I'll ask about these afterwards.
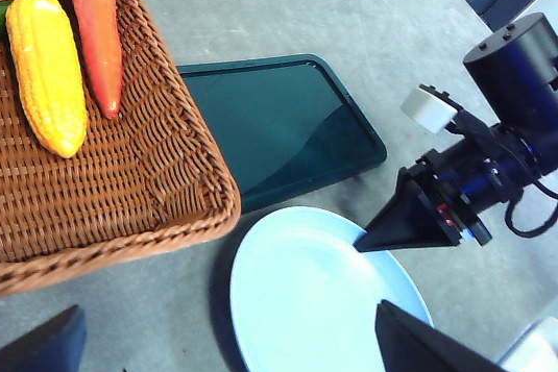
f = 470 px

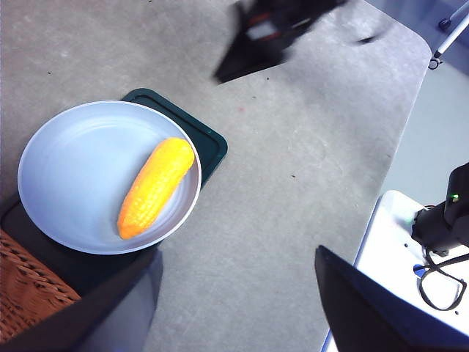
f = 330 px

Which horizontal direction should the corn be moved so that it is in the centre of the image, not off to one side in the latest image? right
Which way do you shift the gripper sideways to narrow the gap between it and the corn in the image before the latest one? left
